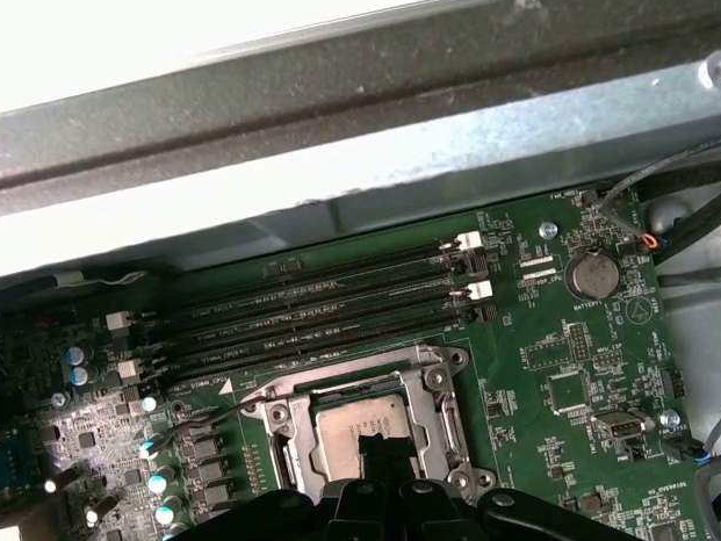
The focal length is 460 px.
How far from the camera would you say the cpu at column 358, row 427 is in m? 0.194 meters
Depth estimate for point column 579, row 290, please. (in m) 0.199 meters
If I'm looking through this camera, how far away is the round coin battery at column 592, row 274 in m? 0.199 meters
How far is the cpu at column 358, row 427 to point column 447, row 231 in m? 0.093 meters
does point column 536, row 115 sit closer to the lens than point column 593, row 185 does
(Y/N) Y
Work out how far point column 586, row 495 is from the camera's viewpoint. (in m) 0.203 meters
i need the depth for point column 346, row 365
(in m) 0.201 meters
